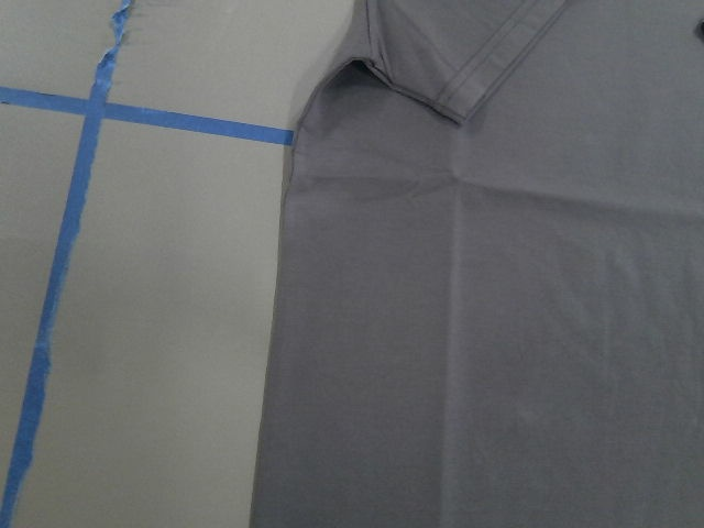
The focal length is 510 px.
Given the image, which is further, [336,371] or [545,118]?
[545,118]

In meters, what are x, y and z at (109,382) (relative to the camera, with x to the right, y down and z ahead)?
(-0.127, 0.060, 0.268)

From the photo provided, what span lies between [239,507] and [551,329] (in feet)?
0.680

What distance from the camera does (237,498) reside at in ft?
0.875

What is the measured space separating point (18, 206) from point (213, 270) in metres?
0.110

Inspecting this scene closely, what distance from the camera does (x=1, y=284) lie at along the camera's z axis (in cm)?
26.9

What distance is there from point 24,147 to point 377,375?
0.775 feet

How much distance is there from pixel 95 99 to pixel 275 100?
0.105 meters

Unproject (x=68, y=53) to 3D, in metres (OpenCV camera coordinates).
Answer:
(-0.168, -0.127, 0.302)

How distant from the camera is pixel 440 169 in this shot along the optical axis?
32.7 centimetres

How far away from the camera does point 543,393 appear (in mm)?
306

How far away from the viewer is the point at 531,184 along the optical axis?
1.099ft

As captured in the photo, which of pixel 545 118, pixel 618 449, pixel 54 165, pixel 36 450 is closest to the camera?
pixel 36 450

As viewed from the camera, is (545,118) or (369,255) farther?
(545,118)

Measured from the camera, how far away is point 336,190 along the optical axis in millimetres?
311

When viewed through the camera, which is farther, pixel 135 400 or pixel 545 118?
pixel 545 118

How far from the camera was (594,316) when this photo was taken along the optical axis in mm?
322

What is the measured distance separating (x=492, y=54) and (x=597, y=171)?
107 mm

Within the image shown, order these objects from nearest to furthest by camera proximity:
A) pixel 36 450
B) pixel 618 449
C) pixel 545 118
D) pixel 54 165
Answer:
1. pixel 36 450
2. pixel 54 165
3. pixel 618 449
4. pixel 545 118

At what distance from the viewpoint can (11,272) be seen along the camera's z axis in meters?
0.271

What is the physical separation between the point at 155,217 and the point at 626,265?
295 mm

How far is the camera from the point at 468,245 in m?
0.318

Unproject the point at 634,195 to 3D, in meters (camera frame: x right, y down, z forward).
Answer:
(0.190, -0.049, 0.346)
